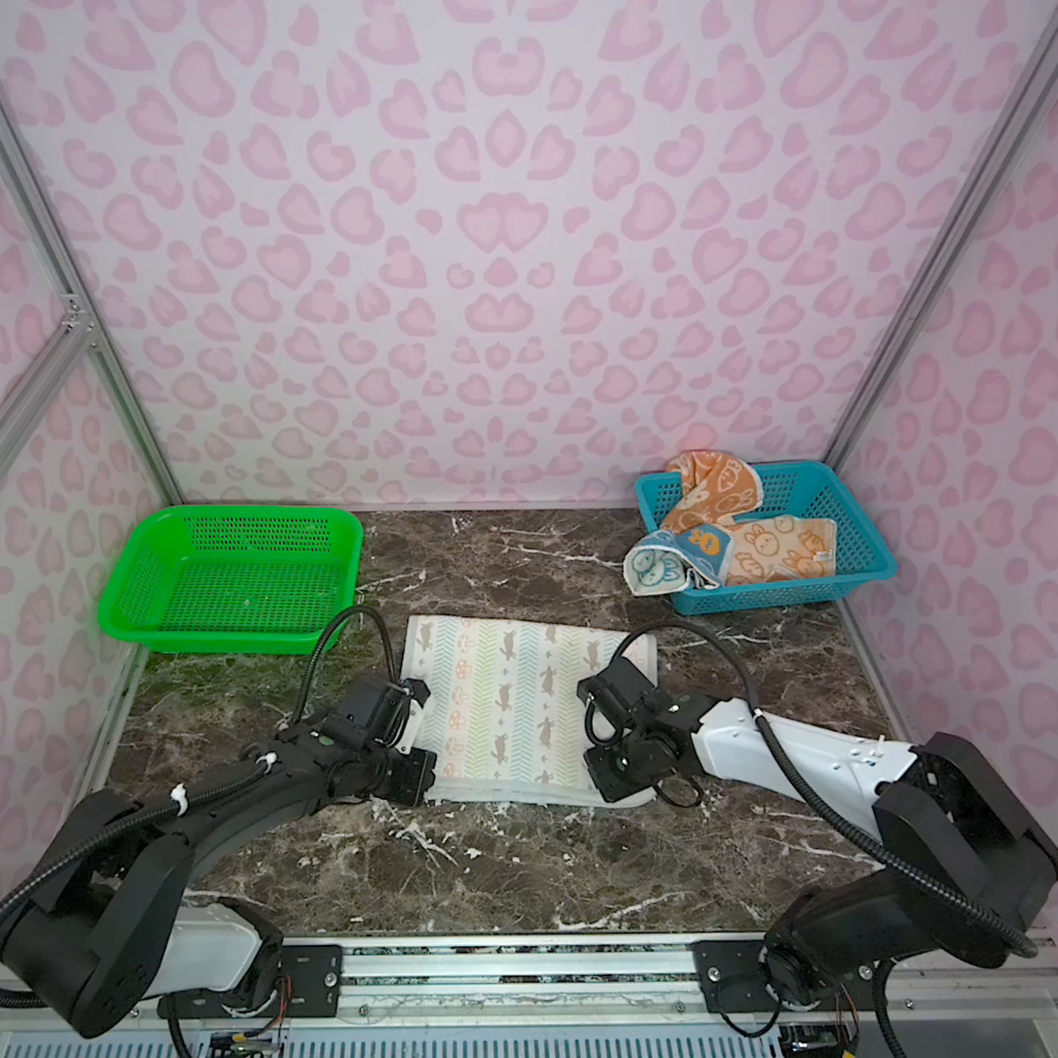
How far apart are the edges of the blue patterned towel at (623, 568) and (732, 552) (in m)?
0.24
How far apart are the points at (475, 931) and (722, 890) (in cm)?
30.7
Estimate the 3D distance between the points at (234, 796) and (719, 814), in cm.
64.1
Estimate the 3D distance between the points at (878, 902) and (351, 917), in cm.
56.1
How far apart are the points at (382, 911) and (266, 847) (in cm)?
17.1
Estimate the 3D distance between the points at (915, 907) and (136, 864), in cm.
53.8
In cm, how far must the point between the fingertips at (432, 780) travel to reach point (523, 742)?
14.2
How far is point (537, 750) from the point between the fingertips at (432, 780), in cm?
15.5
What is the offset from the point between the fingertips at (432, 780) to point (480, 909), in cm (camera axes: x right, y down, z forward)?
6.1, 13.2, -7.4
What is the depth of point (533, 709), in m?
0.96
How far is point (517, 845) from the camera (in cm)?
84.7
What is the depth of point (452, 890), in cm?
81.6
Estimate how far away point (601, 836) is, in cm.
85.7
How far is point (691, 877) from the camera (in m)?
0.82
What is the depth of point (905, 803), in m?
0.45
